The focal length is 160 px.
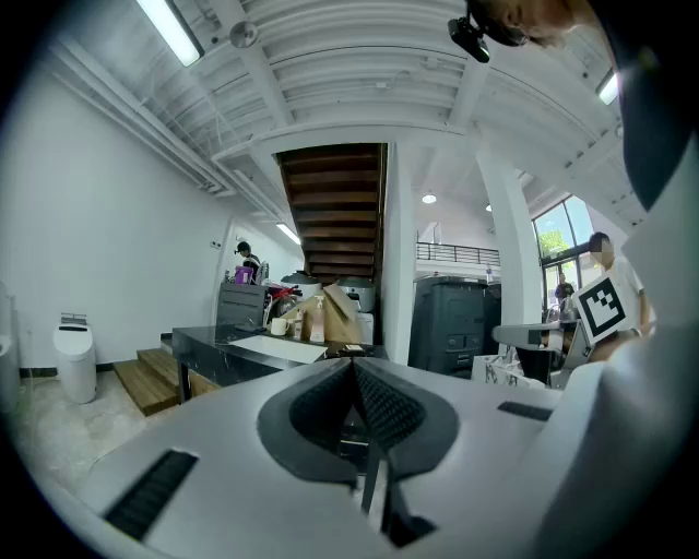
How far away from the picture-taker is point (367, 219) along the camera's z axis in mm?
2180

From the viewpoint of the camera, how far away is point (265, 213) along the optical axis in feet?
9.102

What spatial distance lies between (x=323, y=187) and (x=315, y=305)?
1.698 m

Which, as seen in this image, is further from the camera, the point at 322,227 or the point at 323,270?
the point at 323,270

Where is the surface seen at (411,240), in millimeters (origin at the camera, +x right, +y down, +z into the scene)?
(454, -290, 1176)

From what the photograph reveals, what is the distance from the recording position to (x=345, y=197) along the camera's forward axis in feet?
6.636

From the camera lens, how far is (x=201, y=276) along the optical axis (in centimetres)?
197.3

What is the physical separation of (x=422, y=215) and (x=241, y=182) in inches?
219.38

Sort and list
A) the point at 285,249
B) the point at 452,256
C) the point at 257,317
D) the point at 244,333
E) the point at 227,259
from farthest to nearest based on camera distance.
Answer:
1. the point at 452,256
2. the point at 285,249
3. the point at 227,259
4. the point at 257,317
5. the point at 244,333

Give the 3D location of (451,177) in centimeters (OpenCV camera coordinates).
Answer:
(283.9, -287.4, 378.5)

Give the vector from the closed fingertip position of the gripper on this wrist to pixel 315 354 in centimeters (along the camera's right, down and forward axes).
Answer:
(-15.9, 26.7, 55.2)

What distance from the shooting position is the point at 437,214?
5.295 metres

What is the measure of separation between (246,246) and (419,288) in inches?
104.49

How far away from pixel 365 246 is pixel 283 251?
103.93 inches

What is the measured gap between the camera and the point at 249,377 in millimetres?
463

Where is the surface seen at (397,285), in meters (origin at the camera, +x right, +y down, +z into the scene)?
(0.367, 0.048, 1.275)

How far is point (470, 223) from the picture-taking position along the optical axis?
521.1 cm

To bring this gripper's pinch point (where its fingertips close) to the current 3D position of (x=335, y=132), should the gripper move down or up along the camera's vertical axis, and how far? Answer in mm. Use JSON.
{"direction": "up", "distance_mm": 1469}

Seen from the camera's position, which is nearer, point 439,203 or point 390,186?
point 390,186

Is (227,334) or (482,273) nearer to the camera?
(227,334)

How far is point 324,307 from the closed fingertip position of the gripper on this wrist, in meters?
0.846

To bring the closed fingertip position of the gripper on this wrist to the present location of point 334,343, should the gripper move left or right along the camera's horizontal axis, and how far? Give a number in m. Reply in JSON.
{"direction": "left", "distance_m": 0.096}

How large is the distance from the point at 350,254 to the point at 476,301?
2.066 metres

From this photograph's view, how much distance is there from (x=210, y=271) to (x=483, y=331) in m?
3.461

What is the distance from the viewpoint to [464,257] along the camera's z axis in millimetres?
5461

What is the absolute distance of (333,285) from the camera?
47.31 inches

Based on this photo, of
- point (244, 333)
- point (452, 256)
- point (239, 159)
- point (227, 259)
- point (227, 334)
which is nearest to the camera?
point (227, 334)
